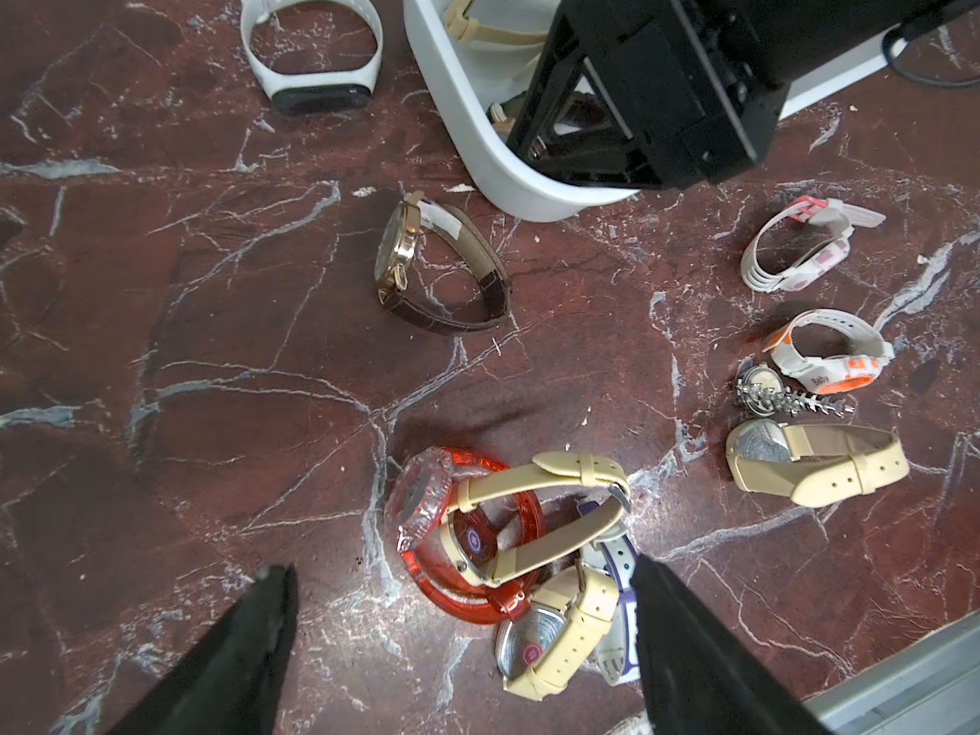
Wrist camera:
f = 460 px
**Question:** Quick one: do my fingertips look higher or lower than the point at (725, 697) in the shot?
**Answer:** In the shot, the fingertips appear higher than the point at (725, 697).

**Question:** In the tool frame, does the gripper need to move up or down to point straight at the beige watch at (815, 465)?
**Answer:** It's down.

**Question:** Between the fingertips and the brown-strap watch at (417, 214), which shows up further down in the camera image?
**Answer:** The fingertips are further down in the camera image.

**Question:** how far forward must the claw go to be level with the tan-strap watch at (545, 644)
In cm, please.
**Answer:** 6.0 cm along the approach axis.

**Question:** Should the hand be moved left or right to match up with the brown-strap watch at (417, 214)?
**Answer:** That's left.

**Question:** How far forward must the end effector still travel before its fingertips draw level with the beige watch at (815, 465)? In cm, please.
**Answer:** Approx. 9.5 cm.

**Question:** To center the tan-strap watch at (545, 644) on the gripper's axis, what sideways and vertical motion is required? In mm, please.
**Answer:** It's 36 mm right and 125 mm down.

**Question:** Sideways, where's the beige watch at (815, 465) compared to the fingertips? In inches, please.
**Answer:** 6.2 in right, roughly.

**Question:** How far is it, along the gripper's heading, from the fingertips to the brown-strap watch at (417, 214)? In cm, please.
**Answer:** 13.6 cm.

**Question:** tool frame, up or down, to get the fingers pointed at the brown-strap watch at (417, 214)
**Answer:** You'd move up.

